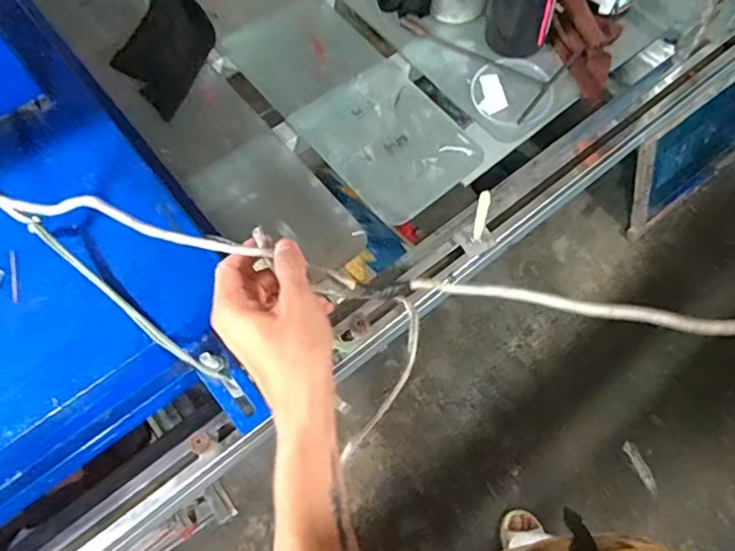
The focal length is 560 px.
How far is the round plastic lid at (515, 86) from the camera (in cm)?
90.0
